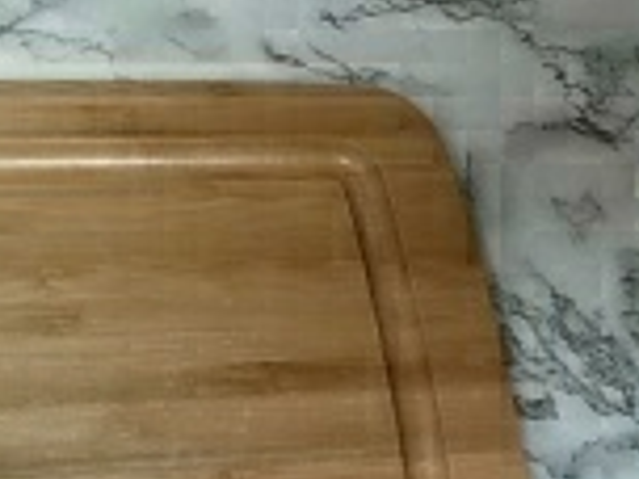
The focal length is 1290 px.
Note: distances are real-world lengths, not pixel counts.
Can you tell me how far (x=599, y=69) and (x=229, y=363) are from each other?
12.3cm

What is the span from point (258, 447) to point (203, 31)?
0.355 feet

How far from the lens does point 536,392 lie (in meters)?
0.300

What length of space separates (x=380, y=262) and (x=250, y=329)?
0.106 feet

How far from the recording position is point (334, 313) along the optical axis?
0.938ft

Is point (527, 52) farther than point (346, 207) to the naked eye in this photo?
Yes

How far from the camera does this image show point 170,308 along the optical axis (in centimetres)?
28.5

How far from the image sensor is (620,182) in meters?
0.317

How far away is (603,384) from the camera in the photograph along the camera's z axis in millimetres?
301

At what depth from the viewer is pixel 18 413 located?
27.7cm

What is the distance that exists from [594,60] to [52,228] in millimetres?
139

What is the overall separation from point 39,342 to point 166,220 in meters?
0.036

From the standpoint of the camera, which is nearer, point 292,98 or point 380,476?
point 380,476

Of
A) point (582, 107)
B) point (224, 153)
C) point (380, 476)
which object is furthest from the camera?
point (582, 107)

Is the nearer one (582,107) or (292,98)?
(292,98)

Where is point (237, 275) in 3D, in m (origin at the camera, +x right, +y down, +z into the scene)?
(-0.017, 0.008, 0.288)

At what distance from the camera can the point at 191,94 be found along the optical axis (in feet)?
0.982

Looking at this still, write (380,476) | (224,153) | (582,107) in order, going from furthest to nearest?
(582,107) > (224,153) > (380,476)

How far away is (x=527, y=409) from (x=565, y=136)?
0.231 feet

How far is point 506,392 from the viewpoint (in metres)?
0.282

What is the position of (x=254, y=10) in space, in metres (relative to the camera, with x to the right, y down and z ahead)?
(-0.016, -0.057, 0.329)

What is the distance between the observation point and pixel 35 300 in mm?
285

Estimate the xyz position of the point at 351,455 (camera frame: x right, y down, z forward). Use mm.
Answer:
(7, 46, 276)
